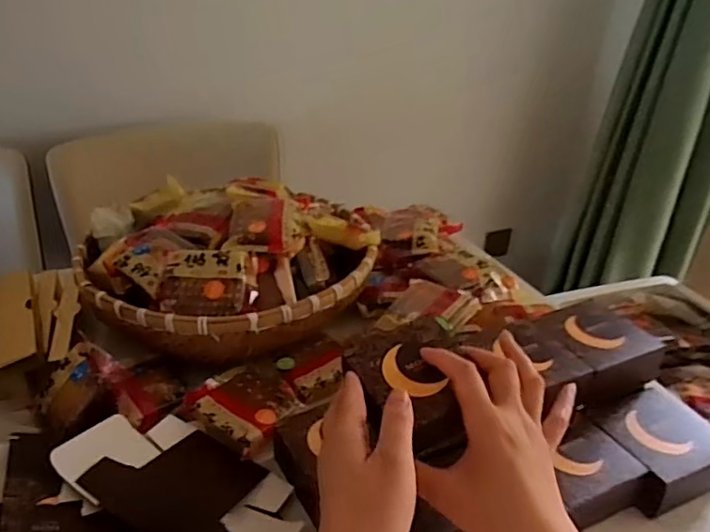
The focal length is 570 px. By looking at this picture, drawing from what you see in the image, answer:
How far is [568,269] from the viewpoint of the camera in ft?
5.000

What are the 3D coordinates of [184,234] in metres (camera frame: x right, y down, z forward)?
(-0.195, -0.036, 0.632)

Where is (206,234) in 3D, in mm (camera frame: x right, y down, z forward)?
(-169, -35, 628)

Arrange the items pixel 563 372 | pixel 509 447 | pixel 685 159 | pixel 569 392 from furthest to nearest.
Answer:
pixel 685 159, pixel 563 372, pixel 569 392, pixel 509 447

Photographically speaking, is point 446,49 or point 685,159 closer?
point 685,159

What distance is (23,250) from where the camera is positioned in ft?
3.239

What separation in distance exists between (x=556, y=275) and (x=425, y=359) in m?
1.246

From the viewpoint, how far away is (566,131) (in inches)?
65.54

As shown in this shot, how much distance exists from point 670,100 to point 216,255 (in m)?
1.053

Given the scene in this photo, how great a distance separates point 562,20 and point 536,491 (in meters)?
1.425

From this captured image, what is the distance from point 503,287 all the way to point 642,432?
0.239m

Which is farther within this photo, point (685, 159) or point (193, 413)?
point (685, 159)

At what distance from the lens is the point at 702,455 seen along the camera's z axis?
0.508m

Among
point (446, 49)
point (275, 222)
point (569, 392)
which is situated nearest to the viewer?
point (569, 392)

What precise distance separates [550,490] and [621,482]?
0.131 meters

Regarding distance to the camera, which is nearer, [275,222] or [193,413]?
[193,413]

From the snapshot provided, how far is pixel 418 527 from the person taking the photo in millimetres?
425

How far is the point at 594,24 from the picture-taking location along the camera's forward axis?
1492 mm

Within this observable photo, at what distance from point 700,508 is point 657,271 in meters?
0.937

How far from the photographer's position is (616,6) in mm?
1443

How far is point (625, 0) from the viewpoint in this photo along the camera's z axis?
1422mm

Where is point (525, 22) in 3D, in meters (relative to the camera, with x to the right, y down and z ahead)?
(0.427, -0.625, 1.537)

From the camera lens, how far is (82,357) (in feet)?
1.769
